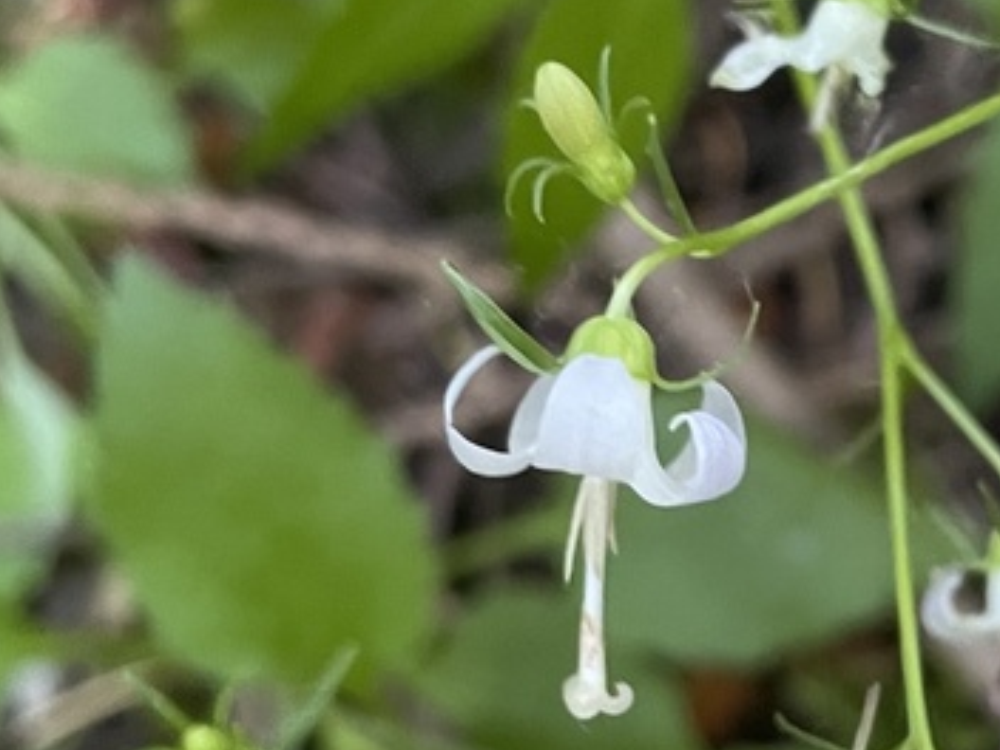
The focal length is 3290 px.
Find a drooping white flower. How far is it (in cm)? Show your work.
Pixel: (603, 458)
Edge pixels: (603, 711), (606, 316)
Size in the image = sqrt((606 - 603)^2 + (711 - 316)^2) = 395 px
True size: about 2.4 cm
Depth = focal length * true size / size in the image = 3290 * 2.4 / 395 = 20.0 cm
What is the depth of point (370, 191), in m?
0.323
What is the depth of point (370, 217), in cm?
32.2
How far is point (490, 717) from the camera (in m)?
0.286
